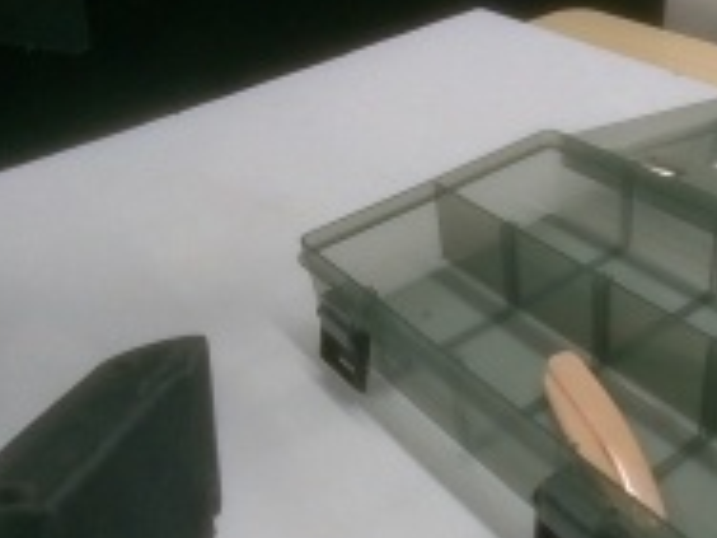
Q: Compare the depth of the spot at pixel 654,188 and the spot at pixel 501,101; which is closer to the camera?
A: The spot at pixel 654,188.
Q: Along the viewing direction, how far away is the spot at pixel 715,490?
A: About 236 mm.
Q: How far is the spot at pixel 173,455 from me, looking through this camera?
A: About 80 mm.
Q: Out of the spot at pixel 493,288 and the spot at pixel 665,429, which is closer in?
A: The spot at pixel 665,429.
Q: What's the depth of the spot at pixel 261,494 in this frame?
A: About 272 mm.
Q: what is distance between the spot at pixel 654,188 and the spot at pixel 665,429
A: About 109 mm.
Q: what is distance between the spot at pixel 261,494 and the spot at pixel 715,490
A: About 144 mm.
